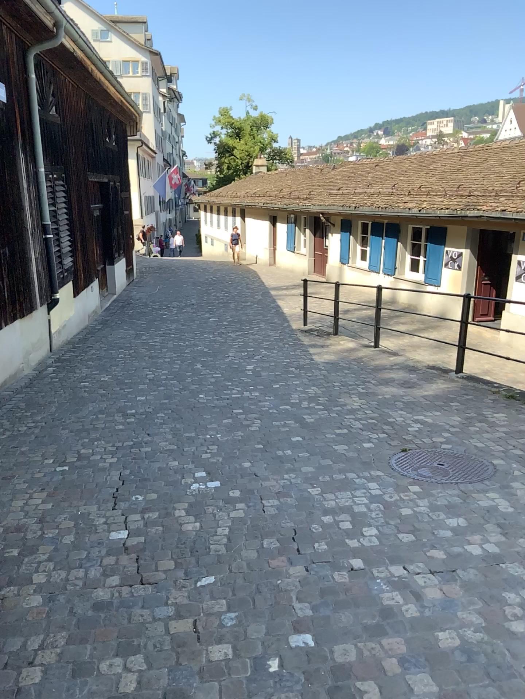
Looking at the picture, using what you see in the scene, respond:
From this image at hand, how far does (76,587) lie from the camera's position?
2.77 m

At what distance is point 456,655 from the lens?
2.23 meters

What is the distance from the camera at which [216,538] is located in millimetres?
3211

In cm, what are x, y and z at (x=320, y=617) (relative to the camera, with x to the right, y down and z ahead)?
(24, 115, 248)

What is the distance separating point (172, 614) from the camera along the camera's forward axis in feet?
8.35

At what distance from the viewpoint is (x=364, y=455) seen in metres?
4.39

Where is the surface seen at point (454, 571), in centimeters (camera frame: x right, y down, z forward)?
(91, 107, 280)

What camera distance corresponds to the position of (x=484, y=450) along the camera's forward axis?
4.39m

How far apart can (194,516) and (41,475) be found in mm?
1382

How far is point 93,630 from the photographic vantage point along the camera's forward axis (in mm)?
2447

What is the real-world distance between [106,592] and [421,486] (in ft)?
6.85

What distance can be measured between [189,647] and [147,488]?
166cm

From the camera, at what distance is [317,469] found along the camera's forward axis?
4145 millimetres

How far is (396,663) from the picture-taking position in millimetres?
2191

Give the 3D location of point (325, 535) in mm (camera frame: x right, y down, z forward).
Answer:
(338, 1028, 3193)
